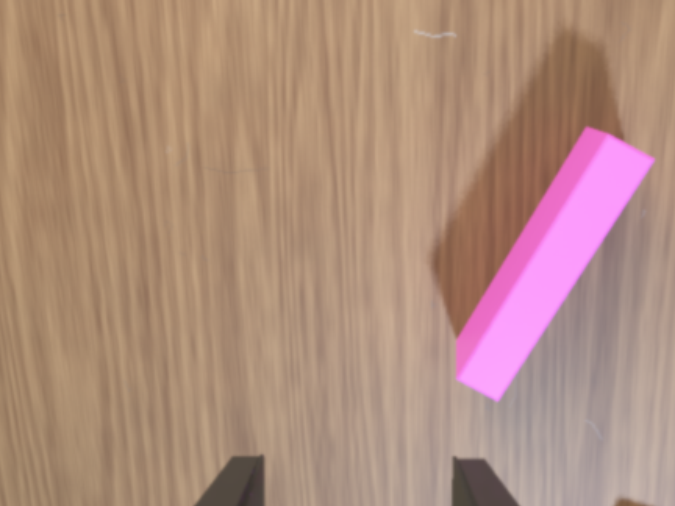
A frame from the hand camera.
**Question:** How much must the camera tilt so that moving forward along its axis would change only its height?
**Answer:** 16°

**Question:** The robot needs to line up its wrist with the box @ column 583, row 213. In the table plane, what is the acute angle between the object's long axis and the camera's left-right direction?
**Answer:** 63°

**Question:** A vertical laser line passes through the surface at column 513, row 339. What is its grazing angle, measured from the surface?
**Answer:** 90°

